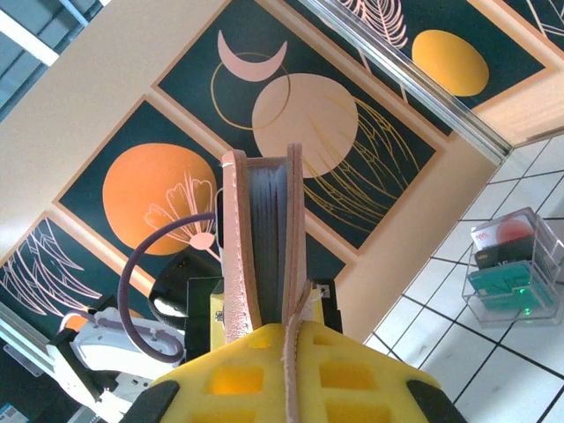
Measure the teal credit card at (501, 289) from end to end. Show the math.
Real size ≈ 8.5 cm
Edges: (477, 294), (544, 281)
Size in the image = √((544 - 477)² + (294 - 281)²) = 68 px
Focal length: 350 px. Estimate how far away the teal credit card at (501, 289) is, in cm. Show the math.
Depth = focal length · real size / size in the image = 350 · 8.5 / 68 = 43.8 cm
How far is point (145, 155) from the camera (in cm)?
80.0
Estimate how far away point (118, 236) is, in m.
0.792
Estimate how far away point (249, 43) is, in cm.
81.8
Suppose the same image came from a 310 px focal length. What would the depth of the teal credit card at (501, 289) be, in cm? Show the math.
Depth = focal length · real size / size in the image = 310 · 8.5 / 68 = 38.8 cm
